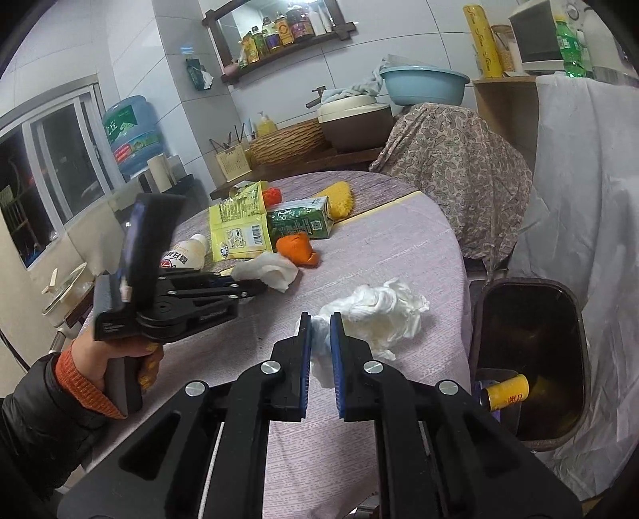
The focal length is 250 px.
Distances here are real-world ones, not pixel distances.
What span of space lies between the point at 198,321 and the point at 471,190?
83.6cm

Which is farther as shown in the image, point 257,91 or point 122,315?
point 257,91

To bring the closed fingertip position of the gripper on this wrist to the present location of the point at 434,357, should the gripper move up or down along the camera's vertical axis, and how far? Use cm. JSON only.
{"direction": "down", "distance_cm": 3.5}

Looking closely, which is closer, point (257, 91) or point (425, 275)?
point (425, 275)

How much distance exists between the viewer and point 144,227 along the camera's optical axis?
128 millimetres

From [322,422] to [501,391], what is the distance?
1.589 feet

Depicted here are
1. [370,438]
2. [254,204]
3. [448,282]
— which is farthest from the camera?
[254,204]

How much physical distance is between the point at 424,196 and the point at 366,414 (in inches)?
13.89

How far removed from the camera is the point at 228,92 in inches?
44.03

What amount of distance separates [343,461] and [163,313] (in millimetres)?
152

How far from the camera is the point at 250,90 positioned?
1.098m

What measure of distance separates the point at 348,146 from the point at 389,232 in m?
0.576

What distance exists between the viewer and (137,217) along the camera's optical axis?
0.429ft

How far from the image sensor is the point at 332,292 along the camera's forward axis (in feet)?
0.805

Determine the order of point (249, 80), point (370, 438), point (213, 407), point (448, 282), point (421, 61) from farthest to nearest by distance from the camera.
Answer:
point (249, 80) > point (421, 61) > point (448, 282) > point (370, 438) > point (213, 407)

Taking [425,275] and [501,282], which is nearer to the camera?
[425,275]

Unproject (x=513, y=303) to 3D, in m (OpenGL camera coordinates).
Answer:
(0.365, -0.085, -0.353)

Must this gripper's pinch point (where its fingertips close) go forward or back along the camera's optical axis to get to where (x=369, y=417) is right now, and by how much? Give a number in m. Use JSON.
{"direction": "back", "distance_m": 0.064}

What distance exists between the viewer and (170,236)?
0.473ft

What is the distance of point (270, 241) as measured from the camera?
343 millimetres

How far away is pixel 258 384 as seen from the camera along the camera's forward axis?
2.68 inches

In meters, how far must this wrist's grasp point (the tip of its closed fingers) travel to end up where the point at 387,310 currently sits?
0.040

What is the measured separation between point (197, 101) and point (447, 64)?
1.218m

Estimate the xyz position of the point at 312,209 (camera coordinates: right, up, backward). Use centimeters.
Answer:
(-1.0, 6.3, -31.4)

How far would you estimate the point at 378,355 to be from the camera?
0.513 feet

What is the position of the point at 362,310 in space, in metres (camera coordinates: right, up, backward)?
(0.024, -0.030, -0.137)

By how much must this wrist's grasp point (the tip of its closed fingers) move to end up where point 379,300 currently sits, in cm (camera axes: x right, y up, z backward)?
(3.3, 1.2, -1.0)
